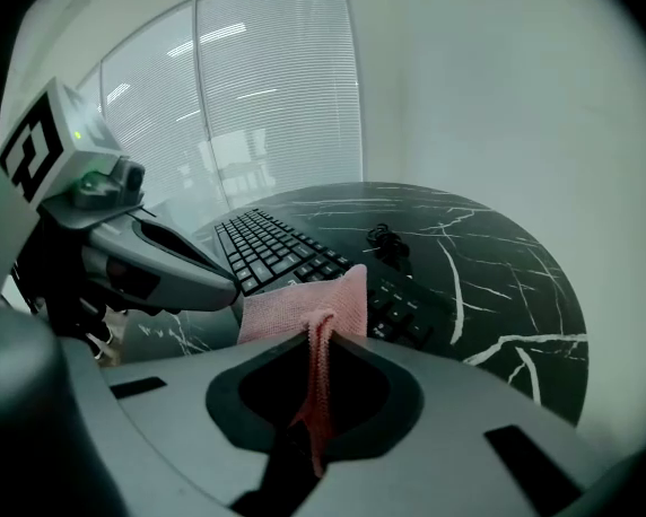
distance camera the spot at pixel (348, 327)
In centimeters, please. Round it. About 12 cm.
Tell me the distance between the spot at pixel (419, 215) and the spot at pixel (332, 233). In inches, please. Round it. About 7 in.
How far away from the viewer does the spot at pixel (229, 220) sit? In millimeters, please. About 361 mm.
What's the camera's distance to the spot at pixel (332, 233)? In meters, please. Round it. About 0.29 m.
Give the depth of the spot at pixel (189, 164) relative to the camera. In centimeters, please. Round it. About 98 cm.
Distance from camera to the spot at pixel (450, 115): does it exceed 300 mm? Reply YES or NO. YES.
